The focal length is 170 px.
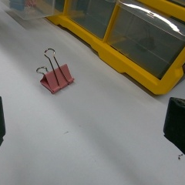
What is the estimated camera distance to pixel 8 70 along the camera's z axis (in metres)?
0.226

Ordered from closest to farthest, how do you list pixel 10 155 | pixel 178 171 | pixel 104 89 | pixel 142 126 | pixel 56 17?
1. pixel 10 155
2. pixel 178 171
3. pixel 142 126
4. pixel 104 89
5. pixel 56 17

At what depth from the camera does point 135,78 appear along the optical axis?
0.276 metres

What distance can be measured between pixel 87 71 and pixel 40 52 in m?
0.088

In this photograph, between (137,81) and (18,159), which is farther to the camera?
(137,81)

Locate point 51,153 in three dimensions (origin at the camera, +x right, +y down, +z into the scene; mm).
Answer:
(-40, 60, 160)

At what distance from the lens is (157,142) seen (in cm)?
21.0

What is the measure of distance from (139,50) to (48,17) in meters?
0.225

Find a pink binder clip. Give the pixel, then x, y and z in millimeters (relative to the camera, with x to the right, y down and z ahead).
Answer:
(56,79), at (-49, -17, 222)

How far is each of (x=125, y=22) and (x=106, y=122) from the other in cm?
16.4

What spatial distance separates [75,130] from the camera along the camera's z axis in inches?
7.38

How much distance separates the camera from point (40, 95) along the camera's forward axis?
20.9 centimetres

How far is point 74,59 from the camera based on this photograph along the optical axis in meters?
0.290

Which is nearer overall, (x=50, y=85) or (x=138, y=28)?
(x=50, y=85)

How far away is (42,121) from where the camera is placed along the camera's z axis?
0.183 metres

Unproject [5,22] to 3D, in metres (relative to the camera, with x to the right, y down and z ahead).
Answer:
(-0.178, -0.144, 0.322)

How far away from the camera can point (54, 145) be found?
0.548 ft

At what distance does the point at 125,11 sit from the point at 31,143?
232 mm
